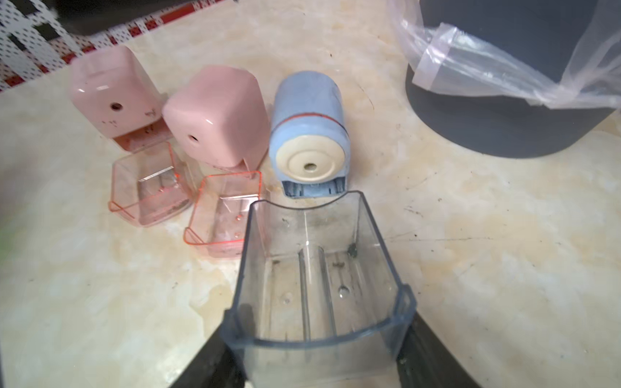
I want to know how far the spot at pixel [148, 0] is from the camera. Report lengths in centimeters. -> About 12.1 cm
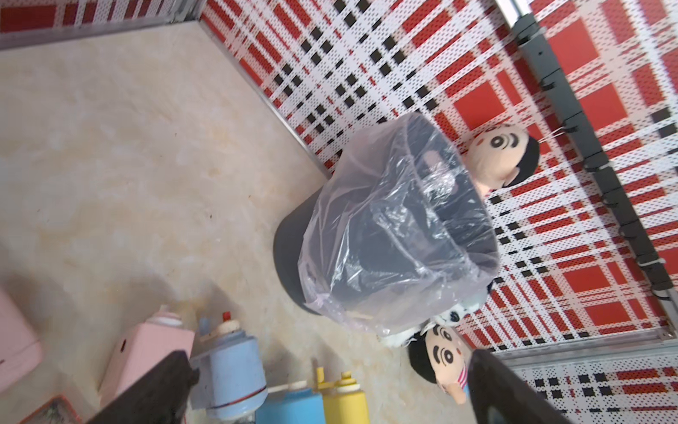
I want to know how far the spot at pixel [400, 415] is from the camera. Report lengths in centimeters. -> About 56.9 cm
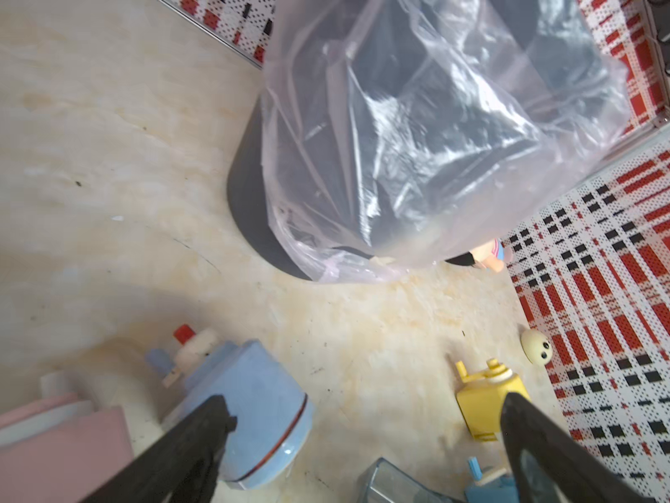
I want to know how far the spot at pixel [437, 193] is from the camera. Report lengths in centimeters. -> About 14.4 cm
